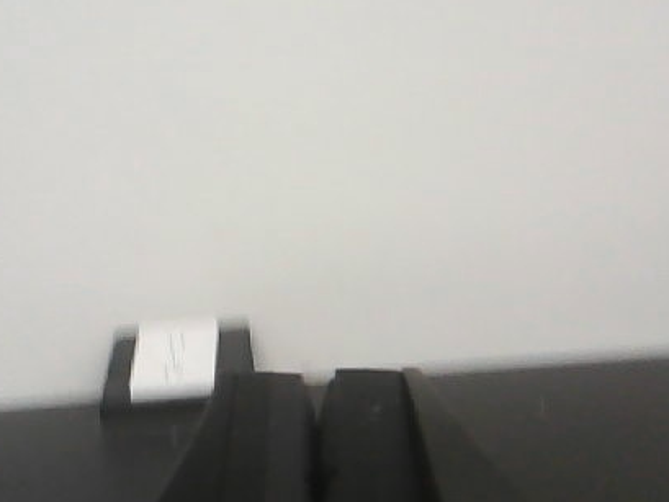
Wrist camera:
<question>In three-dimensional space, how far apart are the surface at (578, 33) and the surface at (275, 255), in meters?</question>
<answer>Close to 0.398 meters.</answer>
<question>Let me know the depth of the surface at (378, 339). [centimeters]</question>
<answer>It's roughly 90.1 centimeters from the lens.</answer>
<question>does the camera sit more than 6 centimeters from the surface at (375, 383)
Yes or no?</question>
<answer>Yes.</answer>
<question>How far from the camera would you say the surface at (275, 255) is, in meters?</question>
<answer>Close to 0.887 meters.</answer>
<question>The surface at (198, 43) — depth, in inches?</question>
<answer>Maybe 33.5 inches.</answer>
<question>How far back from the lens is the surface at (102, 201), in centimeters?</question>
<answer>That's 87.9 centimeters.</answer>
